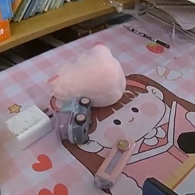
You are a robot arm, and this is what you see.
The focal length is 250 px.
Q1. To grasp the white charger block at pixel (28,126), what opening width is needed in cm?
A1. Something like 5.1 cm.

Q2. Any idea how wide the pink utility knife at pixel (114,163) is in cm?
A2. 2.5 cm or so.

Q3. Could you estimate how far the pink plush toy at pixel (91,77) is from the camera in cm?
A3. Roughly 31.9 cm from the viewpoint.

